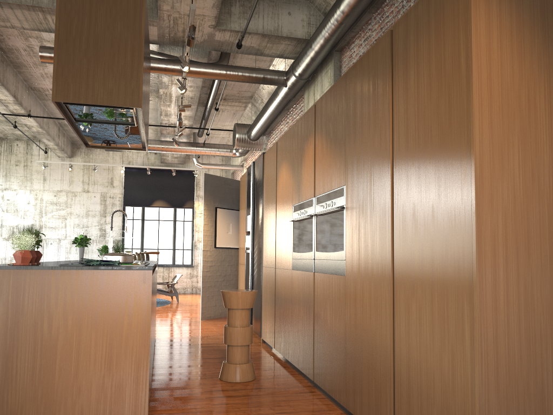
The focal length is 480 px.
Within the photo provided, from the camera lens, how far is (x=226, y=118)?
44.6 feet

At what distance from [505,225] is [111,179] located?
1605 centimetres

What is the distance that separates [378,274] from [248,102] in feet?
31.0

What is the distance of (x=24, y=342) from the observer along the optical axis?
3.43 meters

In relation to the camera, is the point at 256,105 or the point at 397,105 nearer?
the point at 397,105

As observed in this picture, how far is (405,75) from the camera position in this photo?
127 inches

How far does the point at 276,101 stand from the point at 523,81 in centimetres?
668

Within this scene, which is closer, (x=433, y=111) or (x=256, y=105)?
(x=433, y=111)

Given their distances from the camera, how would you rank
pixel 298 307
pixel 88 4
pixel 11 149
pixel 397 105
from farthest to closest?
pixel 11 149 → pixel 298 307 → pixel 88 4 → pixel 397 105

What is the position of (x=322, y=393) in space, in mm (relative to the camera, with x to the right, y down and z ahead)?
(453, 1693, 4749)

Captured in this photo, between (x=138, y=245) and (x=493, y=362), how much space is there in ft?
51.8

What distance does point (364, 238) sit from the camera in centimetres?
378

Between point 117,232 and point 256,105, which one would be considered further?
point 117,232

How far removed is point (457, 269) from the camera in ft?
8.47

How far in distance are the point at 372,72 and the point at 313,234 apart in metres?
1.90

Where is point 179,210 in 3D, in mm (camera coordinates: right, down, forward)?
(-3531, -454, 17437)

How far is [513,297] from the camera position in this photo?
2.47 meters

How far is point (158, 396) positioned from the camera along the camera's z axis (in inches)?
180

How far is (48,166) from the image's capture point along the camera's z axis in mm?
16402

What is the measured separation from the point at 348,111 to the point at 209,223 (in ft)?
21.5

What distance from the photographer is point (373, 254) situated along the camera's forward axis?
3.61 m

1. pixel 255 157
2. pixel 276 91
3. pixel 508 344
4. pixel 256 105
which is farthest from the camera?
pixel 255 157

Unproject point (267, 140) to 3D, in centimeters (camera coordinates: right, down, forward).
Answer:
(-22, -204, 1182)
